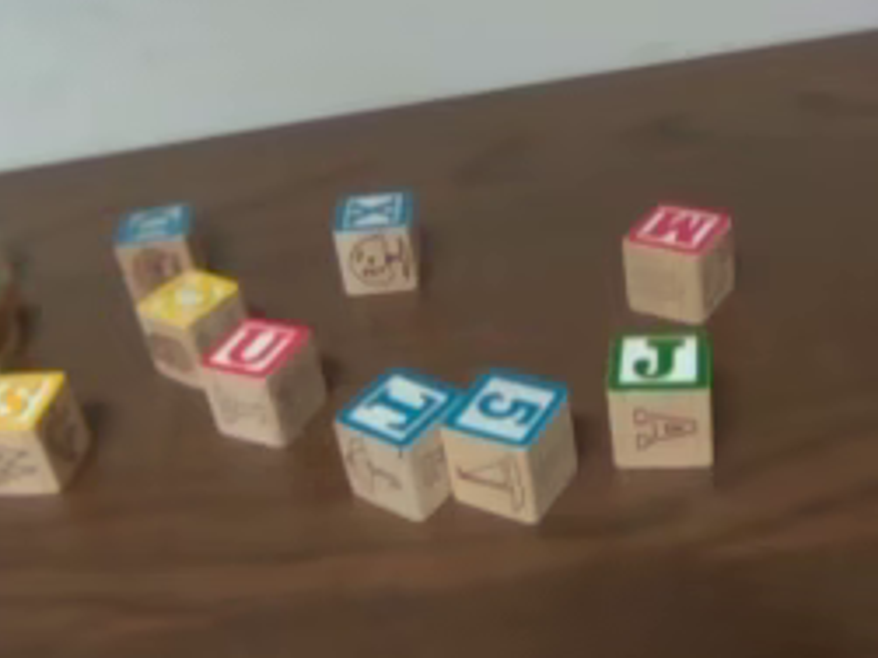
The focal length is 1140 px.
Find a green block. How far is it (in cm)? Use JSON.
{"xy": [662, 362], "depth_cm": 34.5}
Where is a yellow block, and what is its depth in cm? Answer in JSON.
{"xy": [19, 397], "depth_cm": 38.9}
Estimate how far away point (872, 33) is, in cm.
60.5
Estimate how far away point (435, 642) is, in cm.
30.8
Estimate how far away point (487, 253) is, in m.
0.476
